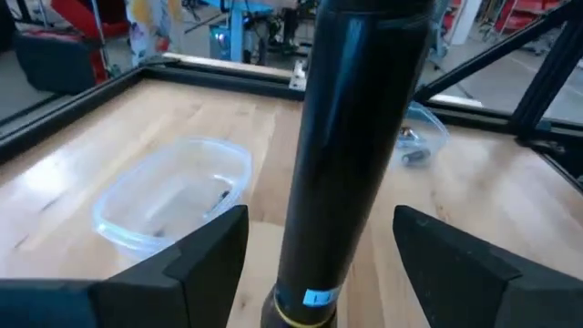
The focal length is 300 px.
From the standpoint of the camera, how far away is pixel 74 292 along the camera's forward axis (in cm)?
3.5

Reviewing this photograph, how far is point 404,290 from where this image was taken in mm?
256

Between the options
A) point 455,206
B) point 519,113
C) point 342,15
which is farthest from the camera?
point 519,113

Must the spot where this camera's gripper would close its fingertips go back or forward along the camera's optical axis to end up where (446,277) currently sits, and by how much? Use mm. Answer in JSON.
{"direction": "back", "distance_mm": 34}

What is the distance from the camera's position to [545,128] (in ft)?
1.752

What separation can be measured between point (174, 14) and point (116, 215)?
277.7cm

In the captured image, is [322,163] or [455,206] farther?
[455,206]

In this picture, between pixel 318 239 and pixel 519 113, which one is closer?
pixel 318 239

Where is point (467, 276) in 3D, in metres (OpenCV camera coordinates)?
(0.040, 0.026, 0.068)

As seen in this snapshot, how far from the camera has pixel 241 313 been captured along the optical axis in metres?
0.222

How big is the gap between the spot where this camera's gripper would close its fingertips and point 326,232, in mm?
13

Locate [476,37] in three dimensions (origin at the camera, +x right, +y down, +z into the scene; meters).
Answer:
(2.289, -1.602, 3.648)

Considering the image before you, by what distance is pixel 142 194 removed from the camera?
1.003 feet

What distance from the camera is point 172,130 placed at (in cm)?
42.9

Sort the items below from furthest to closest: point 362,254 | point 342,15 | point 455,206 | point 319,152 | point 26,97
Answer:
point 26,97 > point 455,206 > point 362,254 > point 319,152 > point 342,15

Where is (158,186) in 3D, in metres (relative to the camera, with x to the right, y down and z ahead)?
(-0.148, 0.022, 0.321)

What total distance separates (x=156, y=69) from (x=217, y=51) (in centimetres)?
185.6

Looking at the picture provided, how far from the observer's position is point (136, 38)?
2233 millimetres

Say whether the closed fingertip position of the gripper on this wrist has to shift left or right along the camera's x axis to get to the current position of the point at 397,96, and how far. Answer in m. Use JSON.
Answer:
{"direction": "right", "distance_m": 0.022}

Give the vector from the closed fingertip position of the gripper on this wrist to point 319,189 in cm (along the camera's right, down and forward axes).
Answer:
(-0.1, -1.0, 0.0)

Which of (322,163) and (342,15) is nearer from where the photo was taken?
(342,15)

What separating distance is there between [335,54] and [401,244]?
0.066m

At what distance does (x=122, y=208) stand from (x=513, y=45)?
588 millimetres

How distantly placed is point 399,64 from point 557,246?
0.376 meters

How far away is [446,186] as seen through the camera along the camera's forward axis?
391 millimetres

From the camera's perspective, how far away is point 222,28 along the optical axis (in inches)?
82.96

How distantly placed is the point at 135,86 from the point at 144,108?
10.3 centimetres
